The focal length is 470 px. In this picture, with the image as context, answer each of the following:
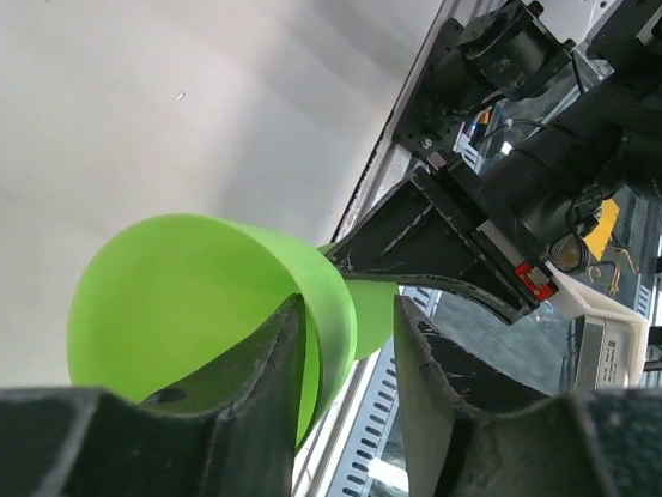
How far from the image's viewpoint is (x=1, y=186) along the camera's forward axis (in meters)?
0.33

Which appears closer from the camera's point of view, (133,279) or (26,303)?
(133,279)

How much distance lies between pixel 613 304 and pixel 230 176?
0.31m

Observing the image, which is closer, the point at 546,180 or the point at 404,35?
the point at 546,180

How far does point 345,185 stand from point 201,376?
0.39m

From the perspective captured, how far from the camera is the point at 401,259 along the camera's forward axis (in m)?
0.27

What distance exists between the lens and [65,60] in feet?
1.19

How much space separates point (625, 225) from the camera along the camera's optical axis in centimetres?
68.3

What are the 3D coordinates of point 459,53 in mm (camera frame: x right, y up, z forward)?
(132, 202, 472)

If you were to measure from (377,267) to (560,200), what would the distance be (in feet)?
0.35

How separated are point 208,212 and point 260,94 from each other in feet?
0.41

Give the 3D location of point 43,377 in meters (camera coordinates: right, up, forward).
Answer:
(-0.194, -0.087, 0.322)

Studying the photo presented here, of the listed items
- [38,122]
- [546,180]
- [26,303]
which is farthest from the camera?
[38,122]

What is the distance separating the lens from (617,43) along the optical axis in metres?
0.24

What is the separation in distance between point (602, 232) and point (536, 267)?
513 millimetres

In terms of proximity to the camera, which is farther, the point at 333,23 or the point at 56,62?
the point at 333,23

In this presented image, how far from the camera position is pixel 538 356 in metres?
0.54

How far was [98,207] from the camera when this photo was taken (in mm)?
356

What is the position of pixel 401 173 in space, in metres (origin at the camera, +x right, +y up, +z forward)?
(0.076, 0.081, 0.496)

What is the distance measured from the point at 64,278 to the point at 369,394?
0.27m

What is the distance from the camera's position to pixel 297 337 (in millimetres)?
107

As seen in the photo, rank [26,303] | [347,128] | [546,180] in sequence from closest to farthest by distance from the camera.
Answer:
1. [546,180]
2. [26,303]
3. [347,128]

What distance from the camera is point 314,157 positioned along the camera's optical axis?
0.45 meters
